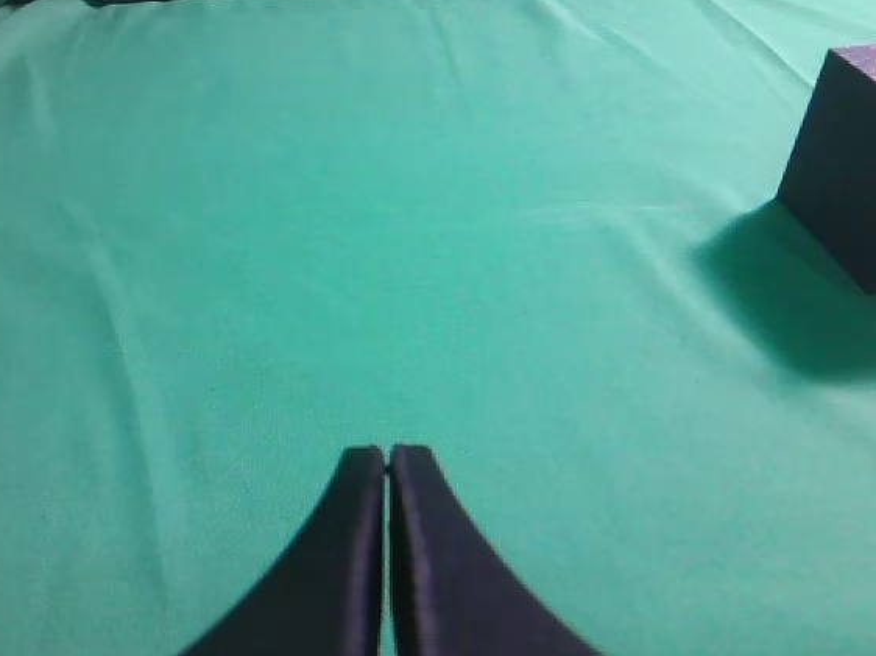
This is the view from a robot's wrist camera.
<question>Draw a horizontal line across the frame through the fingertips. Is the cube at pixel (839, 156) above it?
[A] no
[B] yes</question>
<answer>[B] yes</answer>
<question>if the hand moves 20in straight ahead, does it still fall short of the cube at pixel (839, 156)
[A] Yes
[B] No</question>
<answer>[B] No</answer>
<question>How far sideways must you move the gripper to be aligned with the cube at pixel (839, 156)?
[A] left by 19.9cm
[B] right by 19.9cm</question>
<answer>[B] right by 19.9cm</answer>
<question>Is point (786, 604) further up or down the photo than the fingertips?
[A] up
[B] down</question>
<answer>[B] down</answer>
